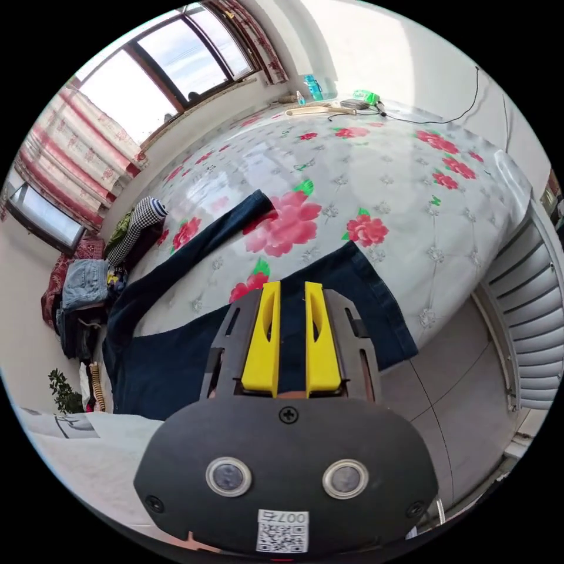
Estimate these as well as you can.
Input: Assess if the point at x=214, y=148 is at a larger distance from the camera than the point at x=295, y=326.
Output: Yes
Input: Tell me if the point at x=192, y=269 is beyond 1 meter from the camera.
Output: No
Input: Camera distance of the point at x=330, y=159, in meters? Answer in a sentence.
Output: It's about 0.458 meters away.
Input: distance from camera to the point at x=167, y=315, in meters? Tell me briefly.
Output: 0.457 meters.
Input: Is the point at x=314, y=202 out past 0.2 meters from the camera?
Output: Yes
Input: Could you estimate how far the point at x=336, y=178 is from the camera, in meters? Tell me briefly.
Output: Close to 0.412 meters.
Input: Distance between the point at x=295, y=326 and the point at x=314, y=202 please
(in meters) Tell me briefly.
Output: Best guess: 0.322 meters.
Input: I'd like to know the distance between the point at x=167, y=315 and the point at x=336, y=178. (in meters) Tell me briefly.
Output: About 0.674 meters apart.
